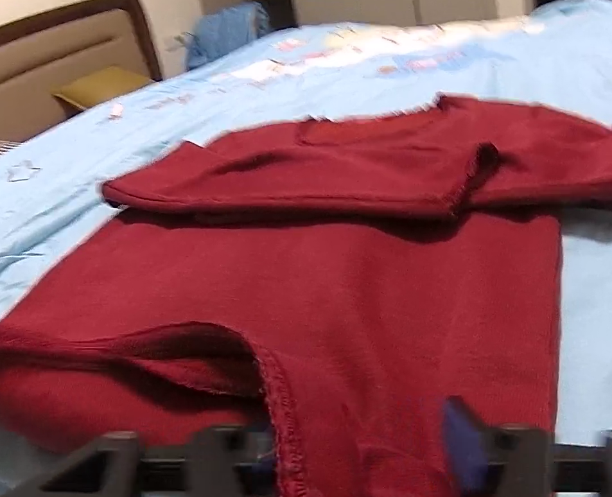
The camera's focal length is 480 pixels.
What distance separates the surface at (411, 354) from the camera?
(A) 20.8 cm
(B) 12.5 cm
A
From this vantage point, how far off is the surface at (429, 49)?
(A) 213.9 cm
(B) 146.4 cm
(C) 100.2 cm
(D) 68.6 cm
C
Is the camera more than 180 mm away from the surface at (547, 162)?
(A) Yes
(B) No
A
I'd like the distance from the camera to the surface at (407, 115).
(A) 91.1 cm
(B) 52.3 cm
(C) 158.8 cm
B
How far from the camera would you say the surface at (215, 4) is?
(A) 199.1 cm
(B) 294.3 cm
B
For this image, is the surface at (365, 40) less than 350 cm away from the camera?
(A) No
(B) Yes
B
